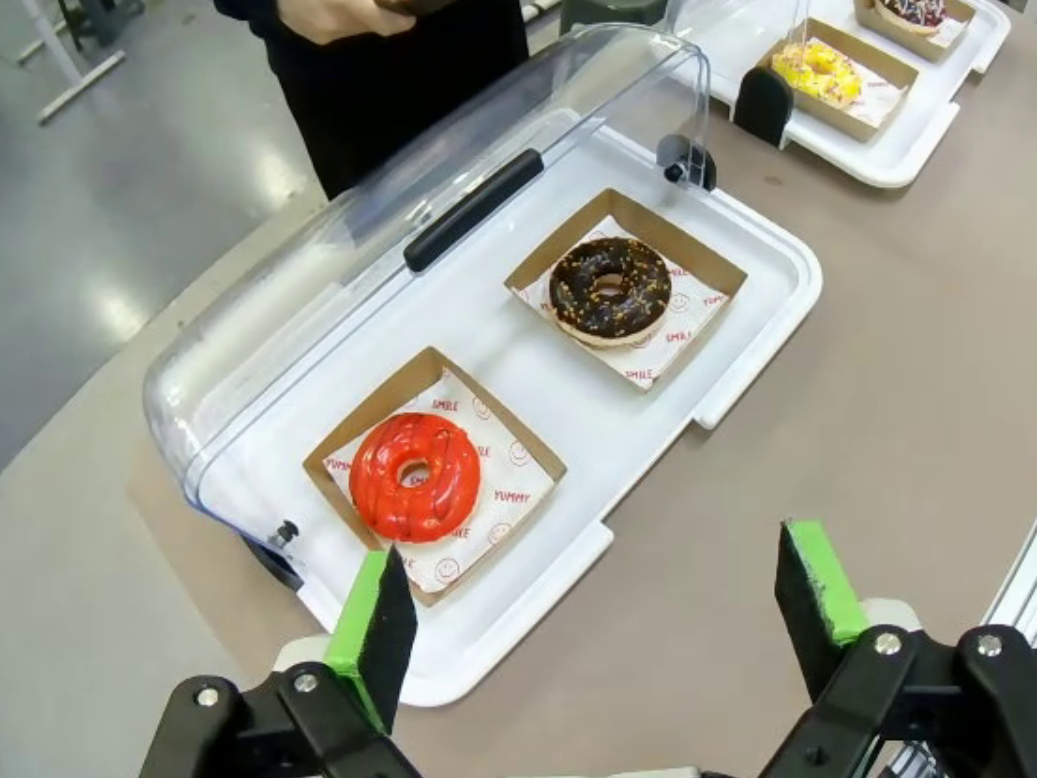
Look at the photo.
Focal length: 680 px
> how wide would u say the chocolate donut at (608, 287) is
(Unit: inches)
About 4 inches across.
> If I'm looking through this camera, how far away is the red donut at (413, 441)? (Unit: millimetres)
It's about 448 millimetres away.
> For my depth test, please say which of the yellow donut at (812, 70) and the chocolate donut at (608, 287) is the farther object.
The yellow donut sits farther back.
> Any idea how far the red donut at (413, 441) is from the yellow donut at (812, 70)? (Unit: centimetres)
approx 53 centimetres
